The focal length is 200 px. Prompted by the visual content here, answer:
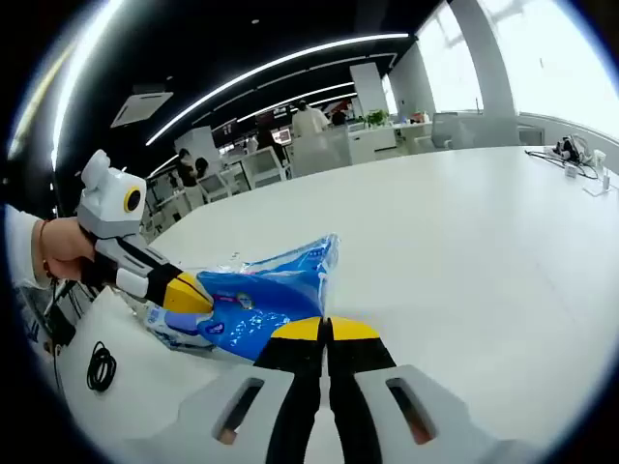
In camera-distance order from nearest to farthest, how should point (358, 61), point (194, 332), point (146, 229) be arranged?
1. point (194, 332)
2. point (146, 229)
3. point (358, 61)

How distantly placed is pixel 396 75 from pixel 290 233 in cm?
629.7

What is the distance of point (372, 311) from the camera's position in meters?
0.194

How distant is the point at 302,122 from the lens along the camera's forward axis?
2337 millimetres

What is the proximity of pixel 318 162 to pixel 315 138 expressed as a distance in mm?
192

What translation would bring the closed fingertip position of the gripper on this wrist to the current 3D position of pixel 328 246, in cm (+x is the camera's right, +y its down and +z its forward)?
(-0.5, -3.8, 3.1)

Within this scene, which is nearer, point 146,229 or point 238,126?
point 238,126

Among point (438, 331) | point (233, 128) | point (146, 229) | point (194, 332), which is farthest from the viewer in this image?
point (146, 229)

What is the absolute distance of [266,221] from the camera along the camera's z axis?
1.664 ft

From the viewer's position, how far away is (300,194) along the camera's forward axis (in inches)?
25.30

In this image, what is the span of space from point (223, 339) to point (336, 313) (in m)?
0.120

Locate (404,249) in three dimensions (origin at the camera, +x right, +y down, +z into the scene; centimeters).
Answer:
(11.7, 3.4, 26.7)

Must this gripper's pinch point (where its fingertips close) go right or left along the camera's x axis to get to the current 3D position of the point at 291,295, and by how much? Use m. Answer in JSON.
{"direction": "left", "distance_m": 0.032}

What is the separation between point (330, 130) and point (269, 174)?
1.326 meters

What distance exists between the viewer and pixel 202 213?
2.866 feet

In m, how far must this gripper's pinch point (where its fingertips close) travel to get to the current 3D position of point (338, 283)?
0.121

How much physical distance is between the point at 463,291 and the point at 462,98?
348.0 cm

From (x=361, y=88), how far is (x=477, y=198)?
216.09 inches

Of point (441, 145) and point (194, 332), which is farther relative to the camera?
point (441, 145)

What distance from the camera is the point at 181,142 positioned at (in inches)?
172.25

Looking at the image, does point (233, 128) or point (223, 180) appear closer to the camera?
point (223, 180)

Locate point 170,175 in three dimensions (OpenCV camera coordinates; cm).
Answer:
(-385.2, -127.7, 411.1)

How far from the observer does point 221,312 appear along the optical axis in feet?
0.496

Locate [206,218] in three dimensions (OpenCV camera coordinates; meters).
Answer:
(-0.463, -0.025, 0.740)

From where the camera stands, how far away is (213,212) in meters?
0.812

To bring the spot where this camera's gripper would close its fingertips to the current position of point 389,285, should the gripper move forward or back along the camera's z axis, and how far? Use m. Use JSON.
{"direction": "forward", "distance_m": 0.092}

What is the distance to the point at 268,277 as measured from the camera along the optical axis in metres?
0.142
